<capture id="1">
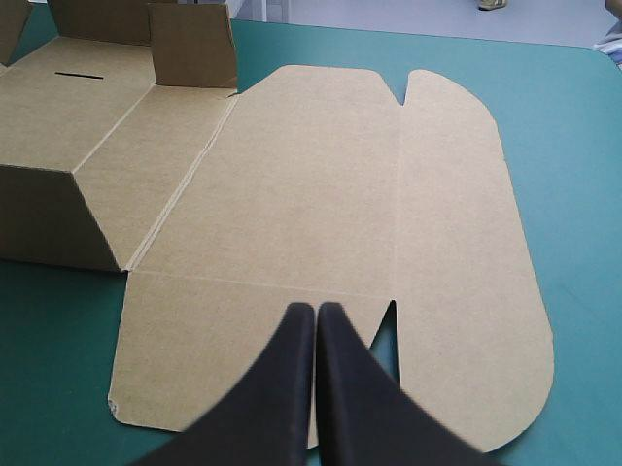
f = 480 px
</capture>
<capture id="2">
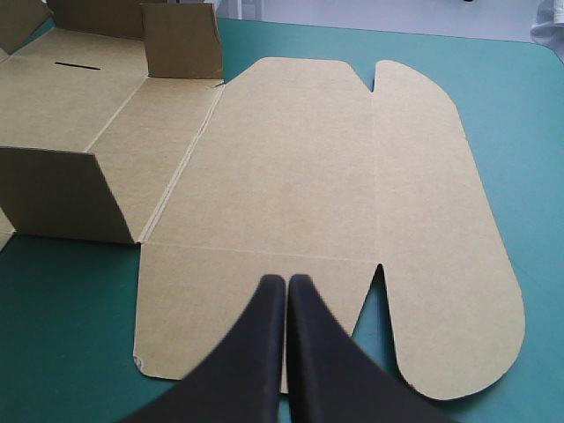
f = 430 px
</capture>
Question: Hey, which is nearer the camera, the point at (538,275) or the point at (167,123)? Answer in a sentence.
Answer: Measured from the camera, the closer of the point at (538,275) and the point at (167,123) is the point at (538,275).

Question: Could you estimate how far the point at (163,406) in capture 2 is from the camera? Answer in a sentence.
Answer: The distance from the camera to the point at (163,406) in capture 2 is 62 mm.

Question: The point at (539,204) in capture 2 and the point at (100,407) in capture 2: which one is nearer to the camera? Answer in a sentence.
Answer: Comparing how far the point at (539,204) in capture 2 and the point at (100,407) in capture 2 are from the camera, the nearer is the point at (100,407) in capture 2.

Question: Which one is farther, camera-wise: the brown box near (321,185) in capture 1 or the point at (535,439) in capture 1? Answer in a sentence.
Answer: From the camera's viewpoint, the farther of the brown box near (321,185) in capture 1 and the point at (535,439) in capture 1 is the brown box near (321,185) in capture 1.

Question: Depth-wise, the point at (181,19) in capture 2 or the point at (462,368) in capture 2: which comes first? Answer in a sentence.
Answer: Looking at the point at (181,19) in capture 2 and the point at (462,368) in capture 2, the camera sits closer to the point at (462,368) in capture 2.

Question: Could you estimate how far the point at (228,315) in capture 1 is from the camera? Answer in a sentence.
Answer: The point at (228,315) in capture 1 appears at a camera distance of 309 mm.

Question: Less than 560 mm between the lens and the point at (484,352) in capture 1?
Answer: Yes

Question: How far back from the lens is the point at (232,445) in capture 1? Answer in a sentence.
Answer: The point at (232,445) in capture 1 has a depth from the camera of 63 mm.

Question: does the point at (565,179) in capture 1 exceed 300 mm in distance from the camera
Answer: Yes

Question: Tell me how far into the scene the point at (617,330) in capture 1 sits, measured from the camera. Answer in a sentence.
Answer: Looking through the camera, the point at (617,330) in capture 1 is about 313 mm away.

